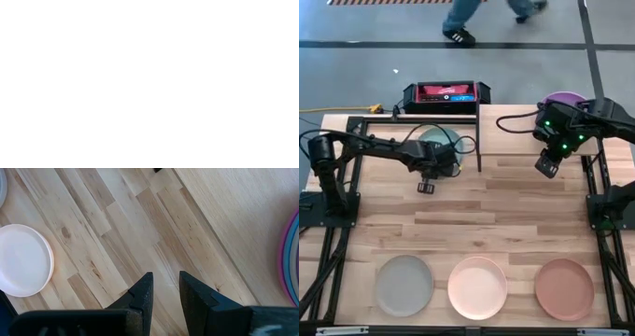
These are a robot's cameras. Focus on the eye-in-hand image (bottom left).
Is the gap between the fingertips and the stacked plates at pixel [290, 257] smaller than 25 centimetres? Yes.
